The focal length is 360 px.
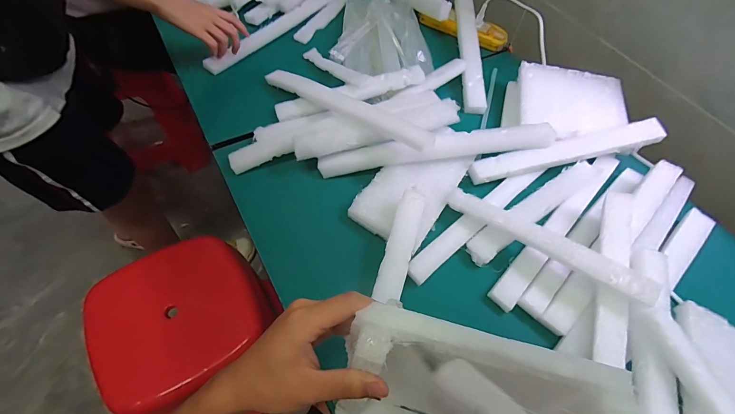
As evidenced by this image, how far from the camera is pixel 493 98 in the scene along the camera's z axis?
2.146 feet

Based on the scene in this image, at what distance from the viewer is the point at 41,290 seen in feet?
3.923

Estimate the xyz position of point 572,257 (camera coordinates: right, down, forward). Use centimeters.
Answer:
(23.5, 5.7, 41.6)

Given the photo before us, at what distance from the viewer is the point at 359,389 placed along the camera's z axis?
0.246 metres

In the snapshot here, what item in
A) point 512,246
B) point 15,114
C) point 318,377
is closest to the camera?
point 318,377

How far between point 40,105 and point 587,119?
853 millimetres

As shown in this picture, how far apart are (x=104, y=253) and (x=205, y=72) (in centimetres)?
98.0

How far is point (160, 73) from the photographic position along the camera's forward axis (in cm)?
126.5

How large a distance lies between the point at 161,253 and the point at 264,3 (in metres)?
0.546

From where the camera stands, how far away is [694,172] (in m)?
0.652

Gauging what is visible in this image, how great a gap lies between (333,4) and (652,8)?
58.6cm

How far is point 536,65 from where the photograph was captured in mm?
635

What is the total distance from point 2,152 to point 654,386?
2.959ft

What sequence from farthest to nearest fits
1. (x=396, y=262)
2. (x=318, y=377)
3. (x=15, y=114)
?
(x=15, y=114), (x=396, y=262), (x=318, y=377)

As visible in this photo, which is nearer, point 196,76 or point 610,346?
point 610,346

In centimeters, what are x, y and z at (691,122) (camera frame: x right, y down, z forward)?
(56.9, -14.8, 64.0)

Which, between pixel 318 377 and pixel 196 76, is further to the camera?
pixel 196 76

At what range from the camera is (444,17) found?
70.4 centimetres

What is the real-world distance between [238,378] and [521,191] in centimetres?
44.5

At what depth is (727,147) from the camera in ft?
1.995

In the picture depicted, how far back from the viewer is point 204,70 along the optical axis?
0.637 metres

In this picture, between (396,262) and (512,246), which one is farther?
(512,246)

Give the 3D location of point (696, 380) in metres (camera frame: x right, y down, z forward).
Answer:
(0.311, 0.164, 0.344)
